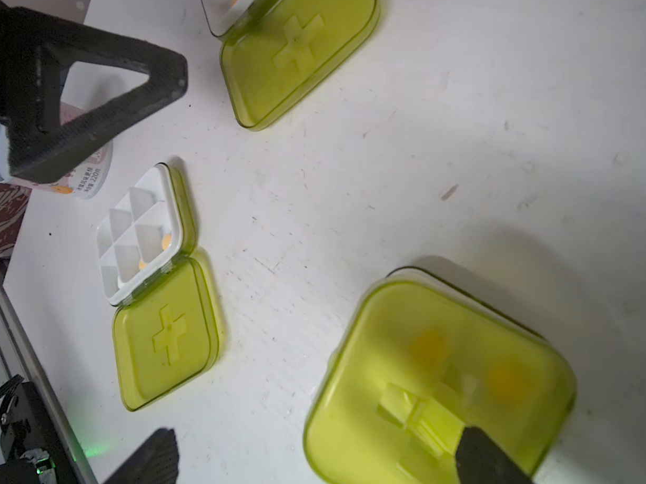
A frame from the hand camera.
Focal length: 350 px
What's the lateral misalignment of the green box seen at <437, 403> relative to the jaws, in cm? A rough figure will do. 4 cm right.
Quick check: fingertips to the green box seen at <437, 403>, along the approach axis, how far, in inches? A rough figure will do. About 1 in.
